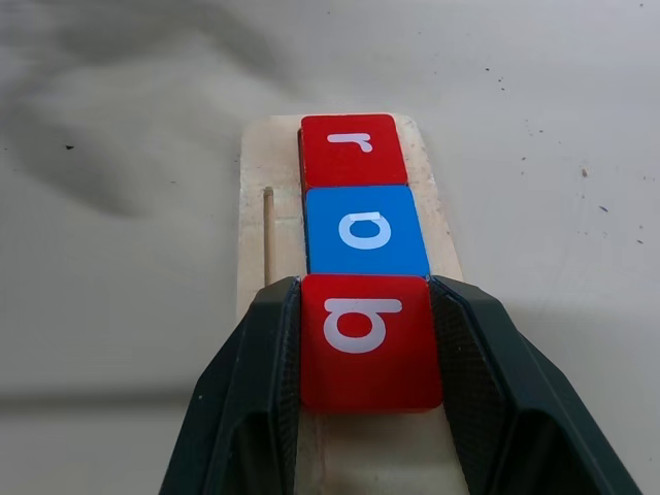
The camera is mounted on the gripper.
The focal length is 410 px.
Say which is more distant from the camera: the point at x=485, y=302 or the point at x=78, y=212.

the point at x=78, y=212

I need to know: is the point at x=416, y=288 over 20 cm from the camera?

no

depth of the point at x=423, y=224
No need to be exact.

12 cm

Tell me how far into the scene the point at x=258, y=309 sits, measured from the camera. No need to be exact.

8 cm

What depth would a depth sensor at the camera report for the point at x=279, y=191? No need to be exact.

12 cm

